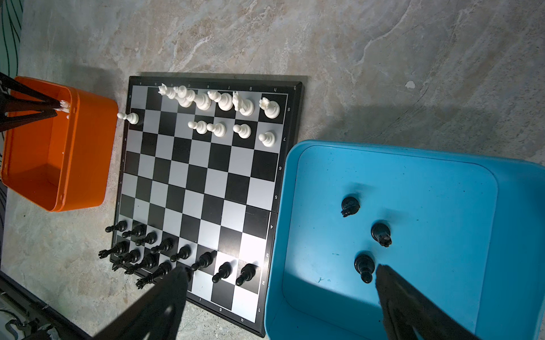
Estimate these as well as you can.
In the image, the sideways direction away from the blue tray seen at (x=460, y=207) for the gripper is left.
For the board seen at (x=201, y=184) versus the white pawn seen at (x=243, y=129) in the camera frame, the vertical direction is down.
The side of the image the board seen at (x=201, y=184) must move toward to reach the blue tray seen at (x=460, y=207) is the right.
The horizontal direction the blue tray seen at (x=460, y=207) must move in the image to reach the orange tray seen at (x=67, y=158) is left.
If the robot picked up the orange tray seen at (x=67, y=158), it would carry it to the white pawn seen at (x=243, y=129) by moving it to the right in the frame.
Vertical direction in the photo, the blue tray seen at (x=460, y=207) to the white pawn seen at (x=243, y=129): up.
